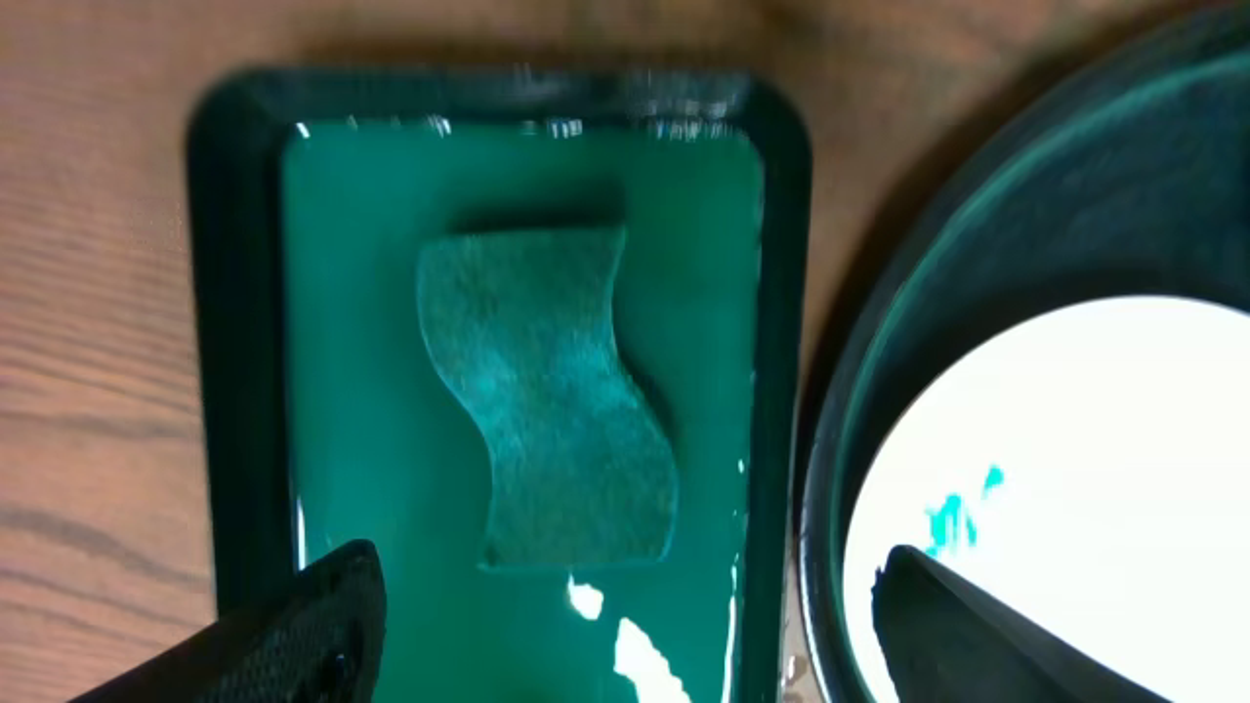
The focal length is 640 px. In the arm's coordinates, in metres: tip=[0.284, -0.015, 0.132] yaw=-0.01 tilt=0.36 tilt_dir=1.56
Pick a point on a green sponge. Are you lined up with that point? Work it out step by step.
Green sponge: pixel (551, 399)
Spot straight below the gripper: (626, 416)
Error right in the picture ≈ -0.025 m
Error up in the picture ≈ 0.007 m
Picture right, in the arm's axes = (cos(yaw), sin(yaw)) = (cos(-0.01), sin(-0.01)) = (1.000, -0.010)
Picture up, in the arm's axes = (-sin(yaw), cos(yaw)) = (0.010, 1.000)
Move = error right × picture right + error up × picture up = -0.025 × (1.000, -0.010) + 0.007 × (0.010, 1.000) = (-0.025, 0.007) m
Target = tip + move = (0.284, -0.015) + (-0.025, 0.007) = (0.259, -0.008) m
Length of the move = √((-0.025)² + 0.007²) = 0.026 m
Lined up (within 0.02 m)? 0.026 ≥ 0.02, so no
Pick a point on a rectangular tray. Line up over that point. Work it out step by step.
Rectangular tray: pixel (245, 352)
Spot straight below the gripper: (626, 416)
Error right in the picture ≈ -0.134 m
Error up in the picture ≈ 0.020 m
Picture right, in the arm's axes = (cos(yaw), sin(yaw)) = (cos(-0.01), sin(-0.01)) = (1.000, -0.010)
Picture up, in the arm's axes = (-sin(yaw), cos(yaw)) = (0.010, 1.000)
Move = error right × picture right + error up × picture up = -0.134 × (1.000, -0.010) + 0.020 × (0.010, 1.000) = (-0.134, 0.021) m
Target = tip + move = (0.284, -0.015) + (-0.134, 0.021) = (0.150, 0.006) m
Length of the move = √((-0.134)² + 0.021²) = 0.136 m
Lined up already (within 0.02 m)? 0.136 ≥ 0.02, so no
